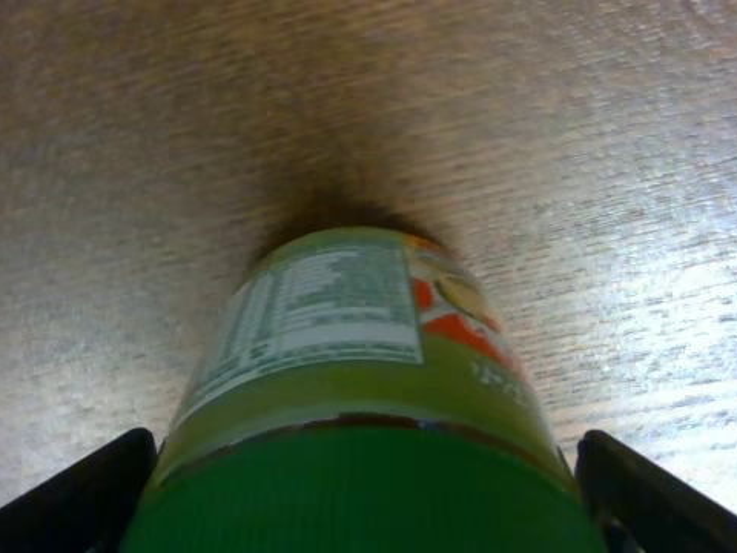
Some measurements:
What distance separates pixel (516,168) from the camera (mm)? 105
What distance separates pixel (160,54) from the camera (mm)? 92
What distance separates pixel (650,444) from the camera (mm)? 146
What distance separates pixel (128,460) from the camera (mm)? 85
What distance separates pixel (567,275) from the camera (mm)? 118
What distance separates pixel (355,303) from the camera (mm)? 77
